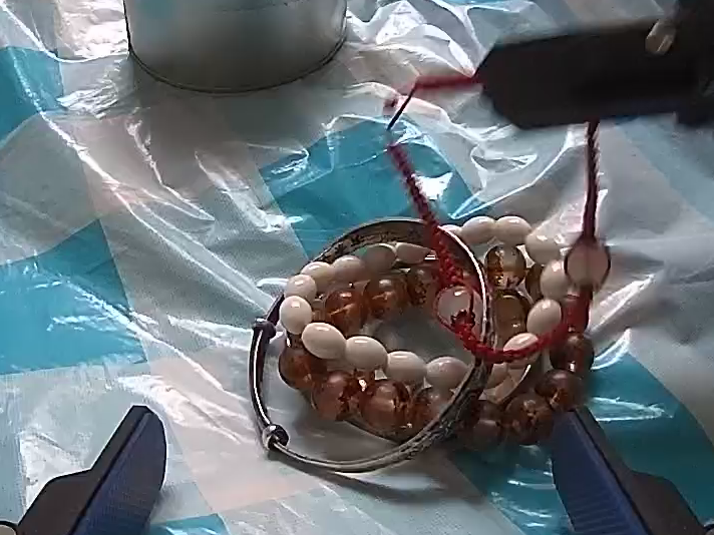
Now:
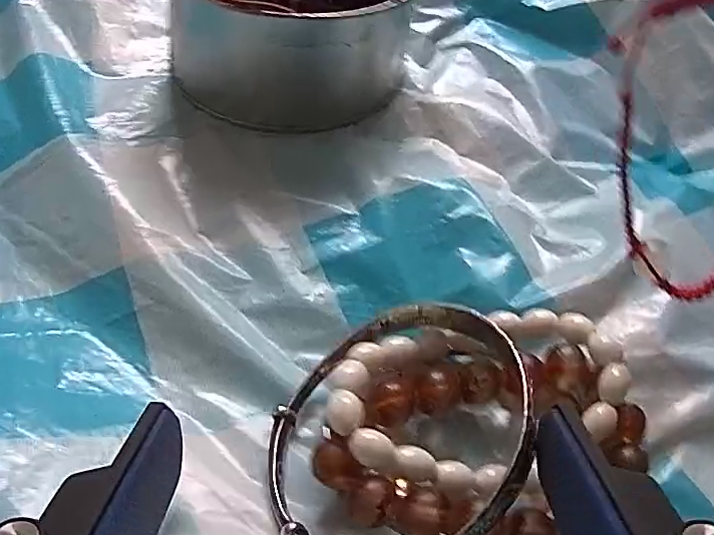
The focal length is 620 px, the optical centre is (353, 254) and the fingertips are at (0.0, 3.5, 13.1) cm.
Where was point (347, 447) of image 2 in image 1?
[302, 343]
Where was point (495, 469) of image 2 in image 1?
[446, 361]
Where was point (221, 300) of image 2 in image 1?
[188, 240]
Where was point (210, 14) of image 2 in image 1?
out of view
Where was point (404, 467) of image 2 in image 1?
[355, 355]
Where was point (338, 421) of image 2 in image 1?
[293, 323]
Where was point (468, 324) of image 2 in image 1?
[406, 230]
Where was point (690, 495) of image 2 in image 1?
[639, 376]
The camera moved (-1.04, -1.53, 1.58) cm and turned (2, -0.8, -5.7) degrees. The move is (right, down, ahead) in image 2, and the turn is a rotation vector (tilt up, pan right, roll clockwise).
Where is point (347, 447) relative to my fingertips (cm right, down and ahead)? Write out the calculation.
Match in image 1: (302, 343)
Lens distortion: small
Corrected for the turn = (302, 343) rotated by (-2, 0.8, 5.7) degrees = (301, 360)
Disparity in y = 360 - 447 = -87 px
Pixels from centre = 360 - 254 = 106 px
Depth = (focal length * move down - pixels from centre * move ahead) / disparity = (620 * (-1.53) - 106 * 1.58) / (-87) = (-948.6 - 167.48) / (-87) = -1116.08 / (-87) = 12.8 cm
Right of the camera = (x - centre x) * depth / focal length = (347 - 353) * 12.8 / 620 = -0.1 cm
Down from the camera = (y - centre y) * depth / focal length = (447 - 254) * 12.8 / 620 = 4.0 cm
From the fingertips = (right, down, depth) - fingertips = (-0.1, 4.0, 12.8) - (0.0, 3.5, 13.1) = (-0.1, 0.5, -0.3) cm
Between the fingers? yes
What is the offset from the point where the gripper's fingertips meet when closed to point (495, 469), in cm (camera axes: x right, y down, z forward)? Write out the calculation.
Match in image 1: (446, 361)
Lens distortion: too large to triangulate
Depth by eye ≈ 12.4 cm
Right of the camera ≈ 3.0 cm
Down from the camera ≈ 4.6 cm
From the fingertips = (right, down, depth) - fingertips = (3.0, 4.6, 12.4) - (0.0, 3.5, 13.1) = (3.0, 1.1, -0.7) cm
Between the fingers? maybe
